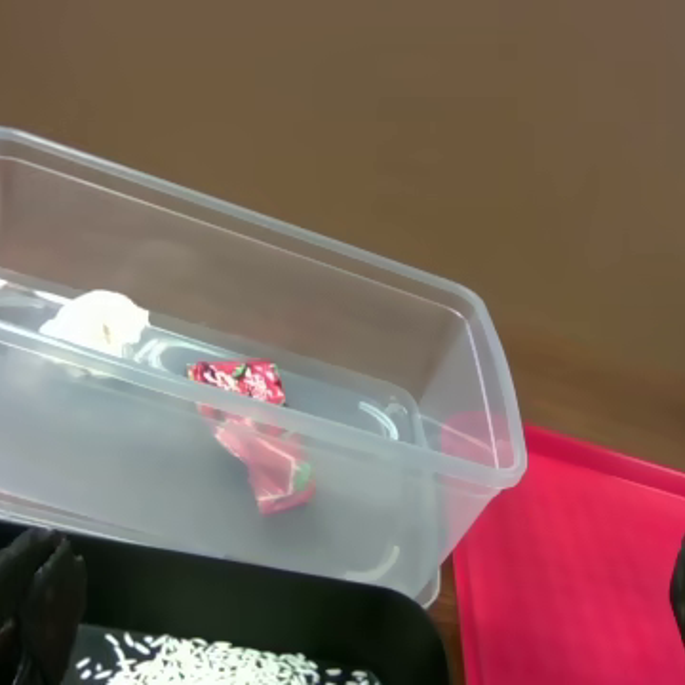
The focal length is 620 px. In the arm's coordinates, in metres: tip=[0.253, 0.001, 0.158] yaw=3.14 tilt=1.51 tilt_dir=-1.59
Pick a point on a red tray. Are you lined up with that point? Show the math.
Red tray: pixel (587, 569)
Going straight down, the gripper lands: below the picture
Error right in the picture: about 0.195 m
Error up in the picture: about 0.187 m
Picture right, in the arm's axes = (cos(yaw), sin(yaw)) = (cos(3.14), sin(3.14)) = (-1.000, 0.002)
Picture up, in the arm's axes = (-sin(yaw), cos(yaw)) = (-0.002, -1.000)
Move = error right * picture right + error up * picture up = 0.195 * (-1.000, 0.002) + 0.187 * (-0.002, -1.000) = (-0.195, -0.187) m
New position = tip + move = (0.253, 0.001) + (-0.195, -0.187) = (0.058, -0.186) m
Length of the move = sqrt((-0.195)^2 + (-0.187)^2) = 0.270 m
Lined up (within 0.02 m)? 0.270 >= 0.02, so no
